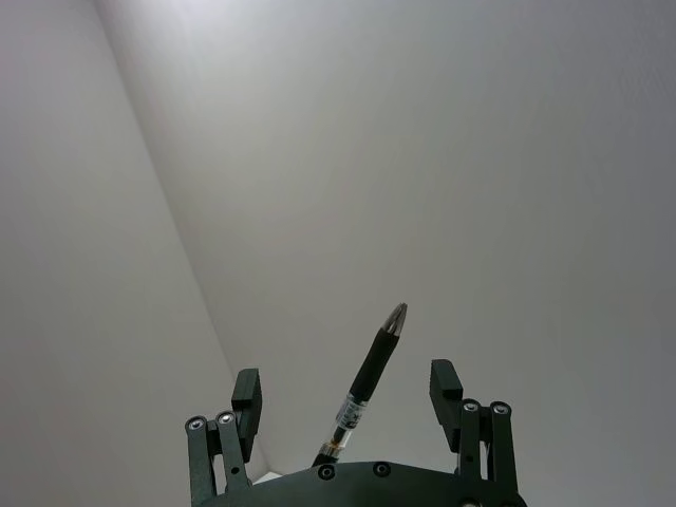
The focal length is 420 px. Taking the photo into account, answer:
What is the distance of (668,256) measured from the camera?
327 mm

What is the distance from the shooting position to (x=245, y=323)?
0.832 metres

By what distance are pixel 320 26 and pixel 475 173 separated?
26.1 cm

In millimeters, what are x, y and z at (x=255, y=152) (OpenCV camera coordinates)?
(-126, -159, 652)

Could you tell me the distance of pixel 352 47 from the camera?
18.72 inches

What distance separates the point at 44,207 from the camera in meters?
0.790

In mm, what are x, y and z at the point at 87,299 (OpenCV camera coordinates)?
(-484, 89, 805)

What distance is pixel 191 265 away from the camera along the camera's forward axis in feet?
3.065

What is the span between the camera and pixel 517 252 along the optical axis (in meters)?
0.415

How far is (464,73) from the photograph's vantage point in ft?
1.302

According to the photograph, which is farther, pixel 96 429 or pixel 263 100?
pixel 96 429

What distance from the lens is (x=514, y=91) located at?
1.213 feet

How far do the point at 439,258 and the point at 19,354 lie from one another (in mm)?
735

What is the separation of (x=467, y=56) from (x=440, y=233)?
0.182 meters

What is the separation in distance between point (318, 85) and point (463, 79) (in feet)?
0.646

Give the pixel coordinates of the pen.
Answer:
[373, 380]

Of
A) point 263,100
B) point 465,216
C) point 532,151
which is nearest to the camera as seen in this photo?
point 532,151
